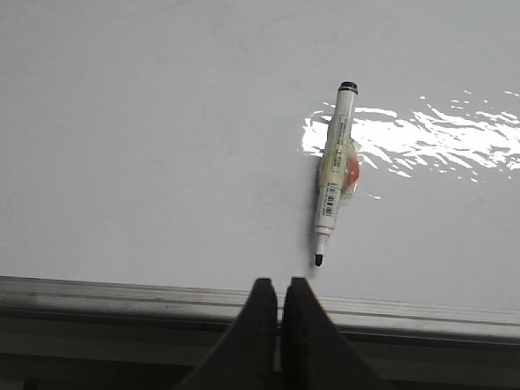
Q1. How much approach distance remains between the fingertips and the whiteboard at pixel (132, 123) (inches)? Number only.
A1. 9.1

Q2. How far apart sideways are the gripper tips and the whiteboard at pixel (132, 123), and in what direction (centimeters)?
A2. 11.0 to the left

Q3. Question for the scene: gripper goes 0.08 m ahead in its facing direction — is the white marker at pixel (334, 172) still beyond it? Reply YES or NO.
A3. YES

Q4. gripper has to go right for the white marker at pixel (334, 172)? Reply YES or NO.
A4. YES

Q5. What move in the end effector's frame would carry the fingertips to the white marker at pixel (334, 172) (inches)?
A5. 1.6 to the right / 1.1 down / 7.5 forward

